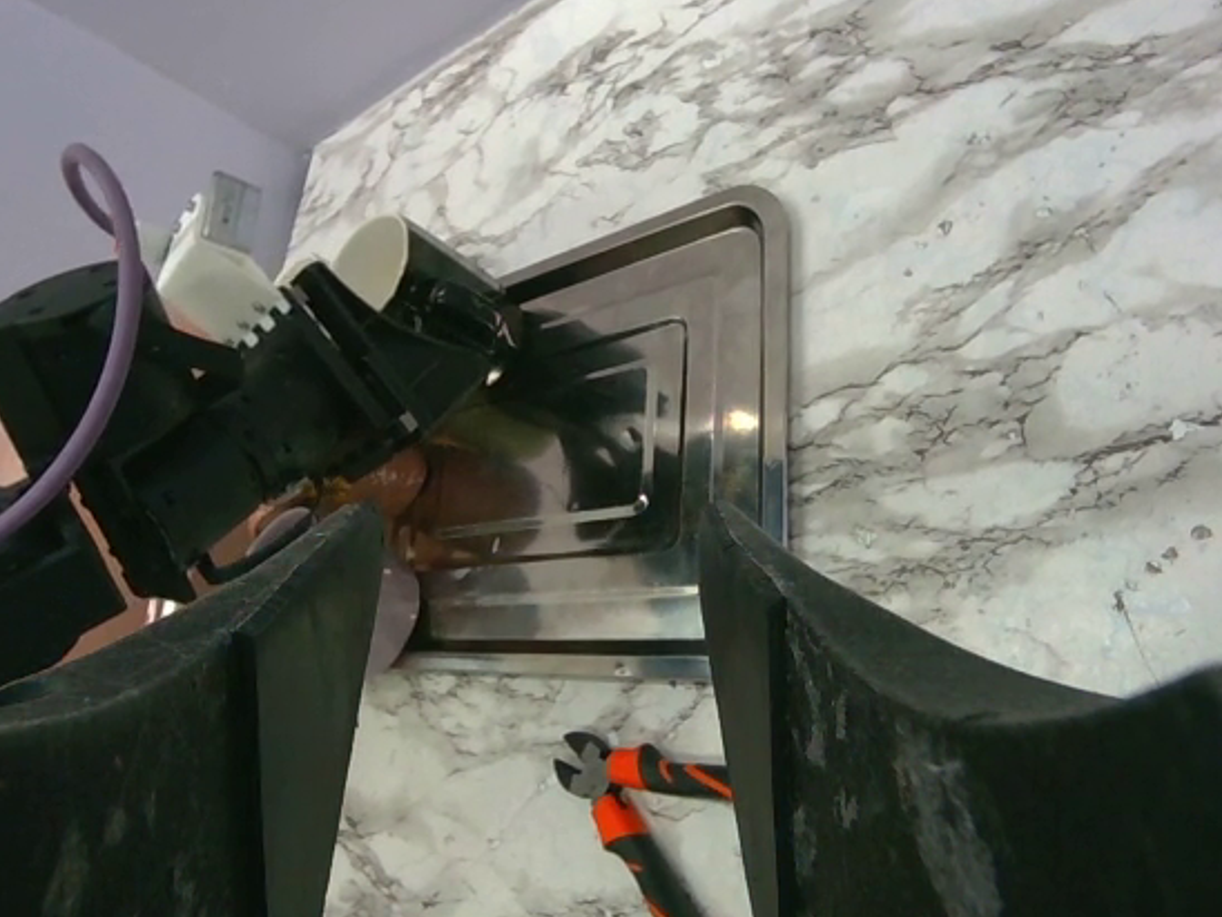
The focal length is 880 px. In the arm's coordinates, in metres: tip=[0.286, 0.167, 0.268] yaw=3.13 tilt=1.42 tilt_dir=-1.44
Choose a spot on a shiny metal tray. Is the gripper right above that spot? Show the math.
Shiny metal tray: at (638, 413)
Going straight down, the gripper lands at: (1023, 706)
Gap right in the image ≈ -0.161 m
Gap up in the image ≈ 0.174 m
Image right, in the arm's axes = (cos(yaw), sin(yaw)) = (cos(3.13), sin(3.13)) = (-1.000, 0.012)
Image up, in the arm's axes = (-sin(yaw), cos(yaw)) = (-0.012, -1.000)
Move = gap right * image right + gap up * image up = -0.161 * (-1.000, 0.012) + 0.174 * (-0.012, -1.000) = (0.159, -0.176) m
Goal = tip + move = (0.286, 0.167) + (0.159, -0.176) = (0.445, -0.009) m
Length of the move = sqrt(0.159^2 + (-0.176)^2) = 0.237 m
Lined up (within 0.02 m)? 0.237 >= 0.02, so no
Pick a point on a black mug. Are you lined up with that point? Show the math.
Black mug: at (391, 264)
Going straight down, the gripper lands at: (1023, 706)
Gap right in the image ≈ -0.246 m
Gap up in the image ≈ 0.258 m
Image right, in the arm's axes = (cos(yaw), sin(yaw)) = (cos(3.13), sin(3.13)) = (-1.000, 0.012)
Image up, in the arm's axes = (-sin(yaw), cos(yaw)) = (-0.012, -1.000)
Move = gap right * image right + gap up * image up = -0.246 * (-1.000, 0.012) + 0.258 * (-0.012, -1.000) = (0.243, -0.261) m
Goal = tip + move = (0.286, 0.167) + (0.243, -0.261) = (0.529, -0.094) m
Length of the move = sqrt(0.243^2 + (-0.261)^2) = 0.357 m
Lined up (within 0.02 m)? 0.357 >= 0.02, so no
